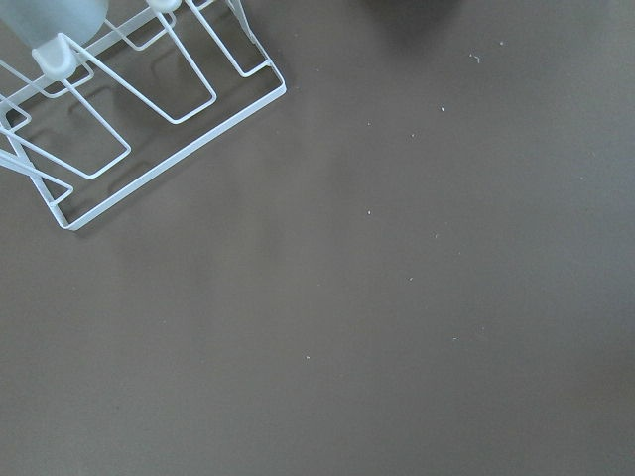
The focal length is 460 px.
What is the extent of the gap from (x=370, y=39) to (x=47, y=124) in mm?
300

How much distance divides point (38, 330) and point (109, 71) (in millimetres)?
236

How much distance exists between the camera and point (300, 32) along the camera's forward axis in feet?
1.36

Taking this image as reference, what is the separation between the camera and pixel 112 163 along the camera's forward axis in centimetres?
40.6

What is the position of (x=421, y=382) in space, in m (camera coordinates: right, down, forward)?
(0.085, 0.117, 0.380)

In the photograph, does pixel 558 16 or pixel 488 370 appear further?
pixel 558 16

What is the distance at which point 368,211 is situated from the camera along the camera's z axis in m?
0.40

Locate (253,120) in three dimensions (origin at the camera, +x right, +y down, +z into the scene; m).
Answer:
(-0.057, -0.106, 0.407)

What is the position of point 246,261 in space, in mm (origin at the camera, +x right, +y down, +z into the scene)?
(-61, 18, 396)

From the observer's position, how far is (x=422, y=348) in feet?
1.25

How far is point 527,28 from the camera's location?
405 mm

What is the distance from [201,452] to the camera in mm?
382

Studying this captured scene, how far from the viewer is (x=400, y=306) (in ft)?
1.27

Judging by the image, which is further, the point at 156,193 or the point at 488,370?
the point at 156,193

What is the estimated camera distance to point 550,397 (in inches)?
14.74

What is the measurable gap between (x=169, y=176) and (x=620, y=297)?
395 millimetres

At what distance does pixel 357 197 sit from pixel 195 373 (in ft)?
0.66

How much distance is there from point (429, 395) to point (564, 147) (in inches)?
9.40

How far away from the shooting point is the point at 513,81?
0.40 meters

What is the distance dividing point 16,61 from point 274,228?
0.29m

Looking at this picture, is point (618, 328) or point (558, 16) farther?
point (558, 16)
